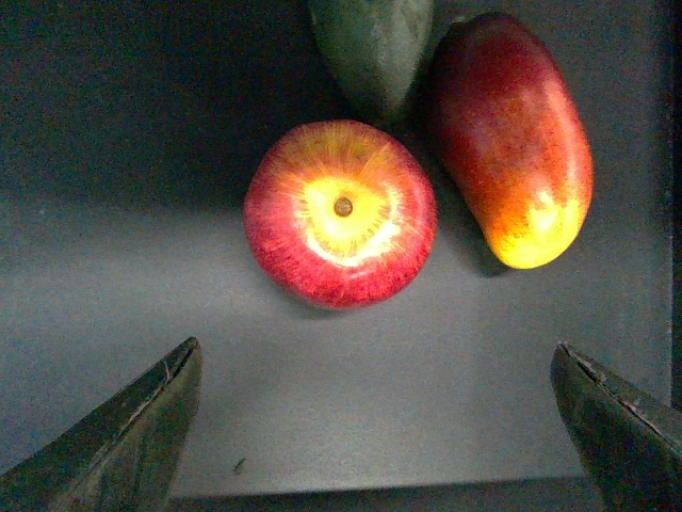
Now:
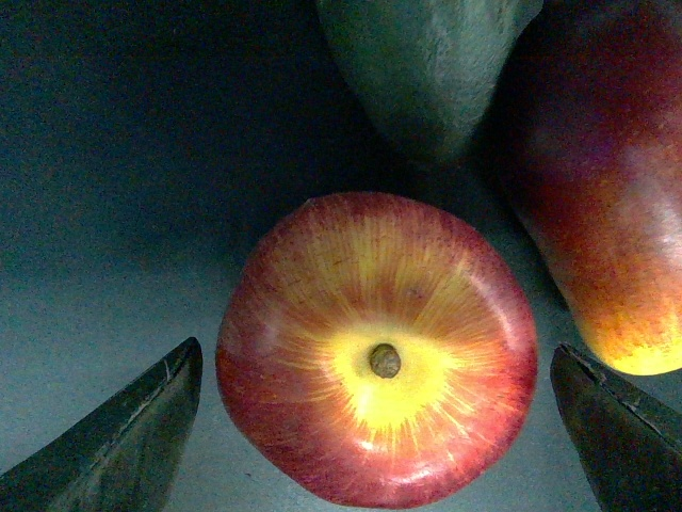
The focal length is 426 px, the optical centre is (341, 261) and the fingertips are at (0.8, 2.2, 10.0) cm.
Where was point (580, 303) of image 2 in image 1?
[481, 214]
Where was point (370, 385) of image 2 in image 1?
[334, 220]
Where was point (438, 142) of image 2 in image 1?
[383, 102]
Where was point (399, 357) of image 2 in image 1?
[351, 205]
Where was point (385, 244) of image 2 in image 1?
[343, 134]
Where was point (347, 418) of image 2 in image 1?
[320, 231]
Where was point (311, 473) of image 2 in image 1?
[298, 266]
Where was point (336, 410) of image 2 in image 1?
[314, 225]
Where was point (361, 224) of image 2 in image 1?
[330, 125]
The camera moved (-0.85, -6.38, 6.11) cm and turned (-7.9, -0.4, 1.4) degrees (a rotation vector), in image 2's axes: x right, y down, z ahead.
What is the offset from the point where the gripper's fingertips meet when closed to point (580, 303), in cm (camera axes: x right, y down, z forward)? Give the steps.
Same point in image 1: (481, 214)
Lens distortion: small
With the camera's turn undone = (481, 214) rotated by (7.9, 0.4, -1.4) degrees = (486, 149)
Shift in y = 149 − 303 = -154 px
Pixels from centre = 149 − 261 = -112 px
Depth = (focal length × move down − pixels from centre × move ahead) / shift = (426 × (-6.38) − (-112) × 6.11) / (-154) = (-2717.88 − (-684.32)) / (-154) = -2033.56 / (-154) = 13.2 cm
Right of the camera = (x − centre x) × depth / focal length = (580 − 341) × 13.2 / 426 = 7.4 cm
Down from the camera = (y − centre y) × depth / focal length = (303 − 261) × 13.2 / 426 = 1.3 cm
From the fingertips = (right, down, depth) − fingertips = (7.4, 1.3, 13.2) − (0.8, 2.2, 10.0) = (6.6, -0.9, 3.2) cm
Between the fingers? no
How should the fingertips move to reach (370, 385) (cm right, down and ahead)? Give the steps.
Same point in image 1: (334, 220)
Lens distortion: small
With the camera's turn undone = (334, 220) rotated by (7.9, 0.4, -1.4) degrees = (335, 160)
Shift in y = 160 − 385 = -225 px
Pixels from centre = 160 − 261 = -101 px
Depth = (focal length × move down − pixels from centre × move ahead) / shift = (426 × (-6.38) − (-101) × 6.11) / (-225) = (-2717.88 − (-617.11)) / (-225) = -2100.77 / (-225) = 9.3 cm
Right of the camera = (x − centre x) × depth / focal length = (370 − 341) × 9.3 / 426 = 0.6 cm
Down from the camera = (y − centre y) × depth / focal length = (385 − 261) × 9.3 / 426 = 2.7 cm
From the fingertips = (right, down, depth) − fingertips = (0.6, 2.7, 9.3) − (0.8, 2.2, 10.0) = (-0.2, 0.5, -0.7) cm
Between the fingers? yes
